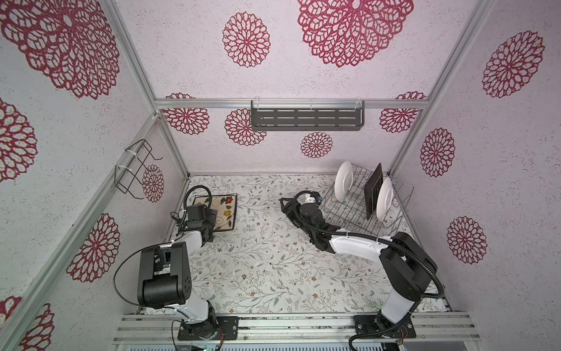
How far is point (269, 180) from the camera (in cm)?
120.9
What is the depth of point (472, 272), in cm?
77.2
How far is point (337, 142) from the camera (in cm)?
113.5
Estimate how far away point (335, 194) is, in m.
1.04
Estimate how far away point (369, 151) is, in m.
1.17
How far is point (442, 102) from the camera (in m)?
0.91
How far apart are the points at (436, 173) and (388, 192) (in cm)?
21.9
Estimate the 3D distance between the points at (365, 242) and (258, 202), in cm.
65.7
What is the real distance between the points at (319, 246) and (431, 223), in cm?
63.6
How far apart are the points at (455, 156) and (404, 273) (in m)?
0.64
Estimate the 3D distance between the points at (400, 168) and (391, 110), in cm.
36.7
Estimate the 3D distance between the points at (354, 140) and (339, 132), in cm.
10.4
